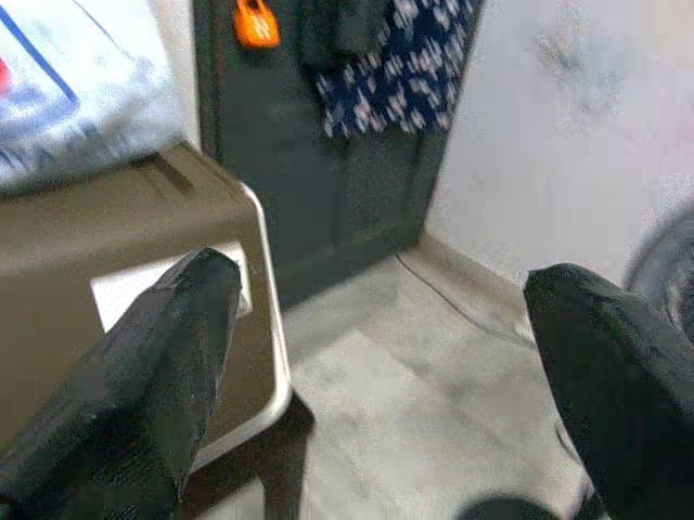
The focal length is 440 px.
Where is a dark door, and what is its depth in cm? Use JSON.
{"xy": [324, 163], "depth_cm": 104.3}
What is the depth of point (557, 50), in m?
1.069
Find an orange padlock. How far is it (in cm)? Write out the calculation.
Location: (258, 23)
Edges: (234, 24), (278, 24)
Span in the image = 278 - 234 = 44 px
Real span: about 7.4 cm
Depth = focal length * real span / span in the image = 440 * 7.4 / 44 = 74.0 cm
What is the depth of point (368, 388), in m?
1.033
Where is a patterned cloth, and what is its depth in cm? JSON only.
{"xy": [402, 65], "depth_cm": 97.5}
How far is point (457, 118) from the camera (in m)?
1.306
